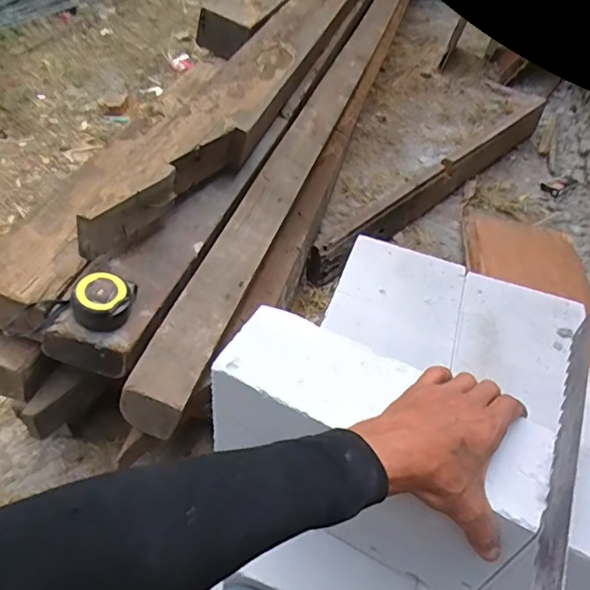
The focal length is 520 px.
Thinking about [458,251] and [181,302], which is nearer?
[181,302]

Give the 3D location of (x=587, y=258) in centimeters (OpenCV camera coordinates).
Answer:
(69.1, -8.6, 122.8)

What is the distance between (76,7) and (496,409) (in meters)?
2.134

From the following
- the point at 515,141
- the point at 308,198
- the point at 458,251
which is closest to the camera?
the point at 308,198

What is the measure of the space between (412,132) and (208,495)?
1485mm

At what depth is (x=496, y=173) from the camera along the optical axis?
1459 millimetres

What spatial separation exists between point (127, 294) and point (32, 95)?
4.421 feet

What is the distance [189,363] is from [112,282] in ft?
0.438

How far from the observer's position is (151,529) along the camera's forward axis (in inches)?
10.79

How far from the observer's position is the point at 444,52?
1845 millimetres

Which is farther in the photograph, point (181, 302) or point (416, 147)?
point (416, 147)

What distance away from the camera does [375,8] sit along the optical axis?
134.0 cm

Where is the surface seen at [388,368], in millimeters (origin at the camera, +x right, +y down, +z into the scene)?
(85, 67, 476)

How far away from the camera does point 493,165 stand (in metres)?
1.481

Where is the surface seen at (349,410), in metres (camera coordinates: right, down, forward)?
(0.046, 0.098, 0.441)

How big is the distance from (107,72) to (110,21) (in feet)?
1.084

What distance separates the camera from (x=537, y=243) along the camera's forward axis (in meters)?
1.252

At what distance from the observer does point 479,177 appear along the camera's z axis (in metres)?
1.441

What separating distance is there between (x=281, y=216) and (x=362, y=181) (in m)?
0.666

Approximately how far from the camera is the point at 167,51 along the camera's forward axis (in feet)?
6.046

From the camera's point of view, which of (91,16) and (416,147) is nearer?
(416,147)

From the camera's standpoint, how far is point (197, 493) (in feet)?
0.952

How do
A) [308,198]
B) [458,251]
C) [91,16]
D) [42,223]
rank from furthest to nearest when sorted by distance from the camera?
1. [91,16]
2. [458,251]
3. [308,198]
4. [42,223]
